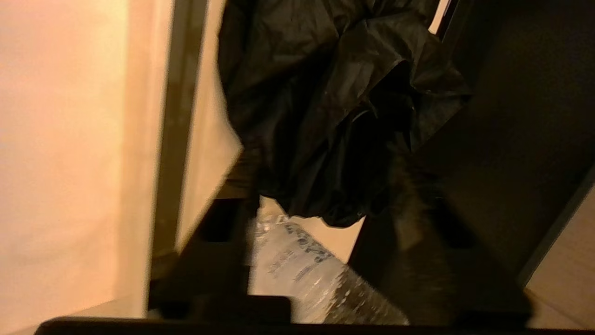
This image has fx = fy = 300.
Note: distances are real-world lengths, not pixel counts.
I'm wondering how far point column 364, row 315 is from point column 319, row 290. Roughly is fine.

4 cm

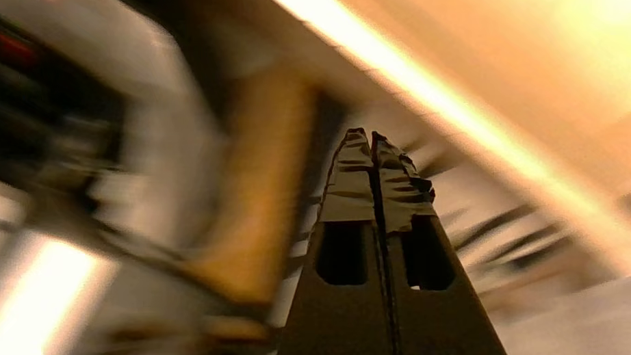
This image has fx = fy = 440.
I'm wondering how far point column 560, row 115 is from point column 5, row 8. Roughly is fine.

51 cm

